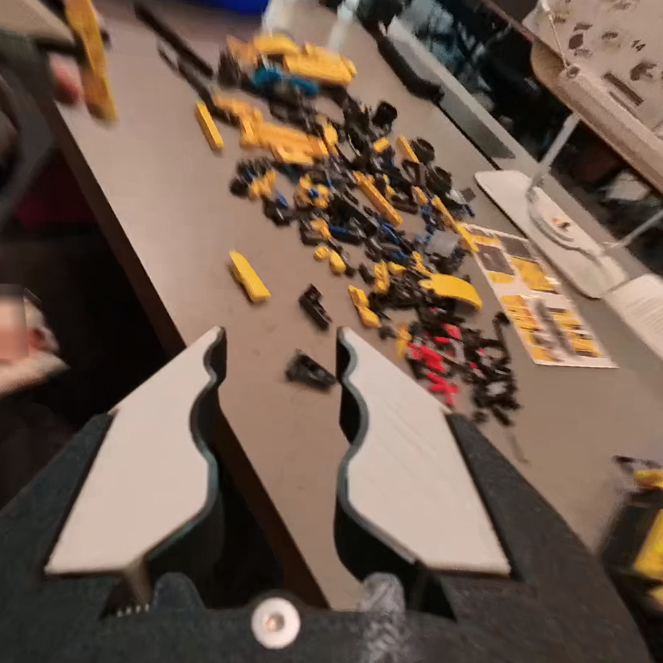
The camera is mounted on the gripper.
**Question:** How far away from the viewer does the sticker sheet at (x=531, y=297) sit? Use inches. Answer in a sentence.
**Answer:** Looking through the camera, the sticker sheet at (x=531, y=297) is about 18.5in away.

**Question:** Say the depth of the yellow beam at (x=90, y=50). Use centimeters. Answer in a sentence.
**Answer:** The yellow beam at (x=90, y=50) has a depth from the camera of 13.7cm.

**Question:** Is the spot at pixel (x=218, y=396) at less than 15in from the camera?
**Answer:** Yes

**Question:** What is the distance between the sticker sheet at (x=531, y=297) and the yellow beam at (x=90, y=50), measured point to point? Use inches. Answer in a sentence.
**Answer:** The Euclidean distance from the sticker sheet at (x=531, y=297) to the yellow beam at (x=90, y=50) measures 17.7in.

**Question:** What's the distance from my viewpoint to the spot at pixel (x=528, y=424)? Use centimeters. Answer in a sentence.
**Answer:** The estimated depth of the spot at pixel (x=528, y=424) from the camera is 33.5cm.

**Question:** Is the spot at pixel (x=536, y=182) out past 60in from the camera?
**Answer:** No

